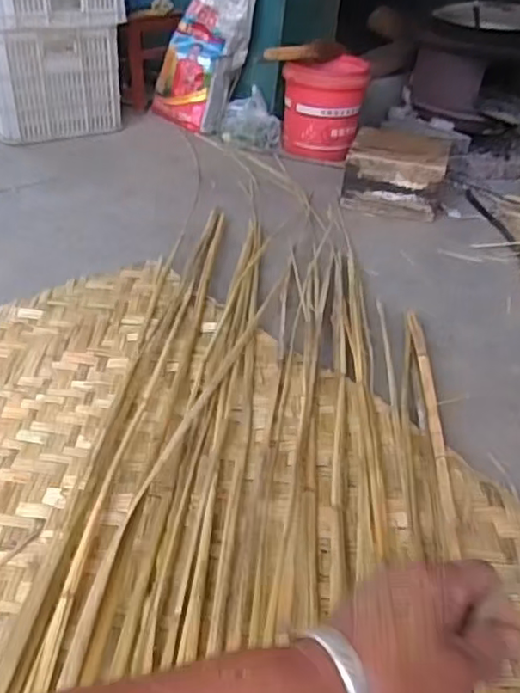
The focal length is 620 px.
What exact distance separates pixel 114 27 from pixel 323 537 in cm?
163.2

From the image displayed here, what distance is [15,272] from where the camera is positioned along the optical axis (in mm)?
1279

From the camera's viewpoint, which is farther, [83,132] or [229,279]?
[83,132]

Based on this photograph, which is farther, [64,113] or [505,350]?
[64,113]

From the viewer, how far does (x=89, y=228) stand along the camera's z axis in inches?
56.61

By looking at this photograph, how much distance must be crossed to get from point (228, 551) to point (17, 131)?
5.091 ft

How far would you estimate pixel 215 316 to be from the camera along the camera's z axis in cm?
116.3

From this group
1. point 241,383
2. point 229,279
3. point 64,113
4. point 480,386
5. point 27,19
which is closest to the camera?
point 241,383

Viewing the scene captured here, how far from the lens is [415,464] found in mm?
864

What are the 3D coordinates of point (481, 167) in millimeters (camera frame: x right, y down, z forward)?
(655, -528, 1884)

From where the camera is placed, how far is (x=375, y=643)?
0.264 m

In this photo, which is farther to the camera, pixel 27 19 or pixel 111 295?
pixel 27 19

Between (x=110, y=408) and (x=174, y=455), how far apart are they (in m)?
0.145

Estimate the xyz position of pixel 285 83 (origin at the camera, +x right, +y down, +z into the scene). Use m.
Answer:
(0.073, -0.750, 1.821)

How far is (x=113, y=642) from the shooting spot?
0.646m

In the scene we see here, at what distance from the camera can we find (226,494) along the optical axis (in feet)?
2.651

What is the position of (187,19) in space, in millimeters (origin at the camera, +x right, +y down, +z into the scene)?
(-213, -955, 1865)

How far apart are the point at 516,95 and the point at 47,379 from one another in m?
1.627

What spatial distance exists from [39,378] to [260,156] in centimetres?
117.2

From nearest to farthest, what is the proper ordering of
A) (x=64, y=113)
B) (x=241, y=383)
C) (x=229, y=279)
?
1. (x=241, y=383)
2. (x=229, y=279)
3. (x=64, y=113)

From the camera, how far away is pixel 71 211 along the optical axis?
1.510 meters

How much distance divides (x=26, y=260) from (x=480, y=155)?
1.345 meters

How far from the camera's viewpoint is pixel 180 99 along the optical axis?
1.965 meters
